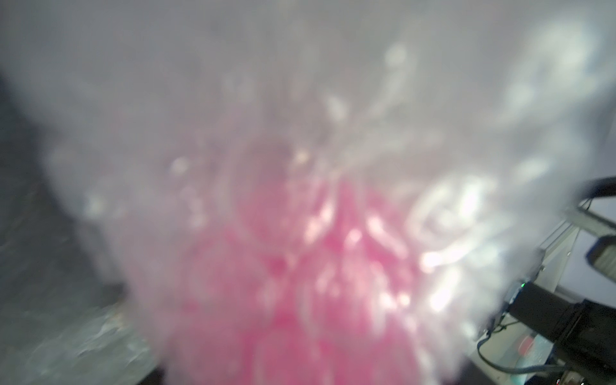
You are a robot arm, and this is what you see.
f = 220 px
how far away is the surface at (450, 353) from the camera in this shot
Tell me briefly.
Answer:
Around 28 centimetres.
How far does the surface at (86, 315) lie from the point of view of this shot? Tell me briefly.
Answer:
9 centimetres from the camera.
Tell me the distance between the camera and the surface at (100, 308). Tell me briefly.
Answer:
That's 9 centimetres.
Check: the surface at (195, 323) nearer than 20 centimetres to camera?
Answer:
yes
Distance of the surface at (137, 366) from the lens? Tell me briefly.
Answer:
Roughly 10 centimetres from the viewpoint.
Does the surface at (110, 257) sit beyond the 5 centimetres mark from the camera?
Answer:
yes
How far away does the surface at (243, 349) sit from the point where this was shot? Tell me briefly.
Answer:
The surface at (243, 349) sits about 10 centimetres away.
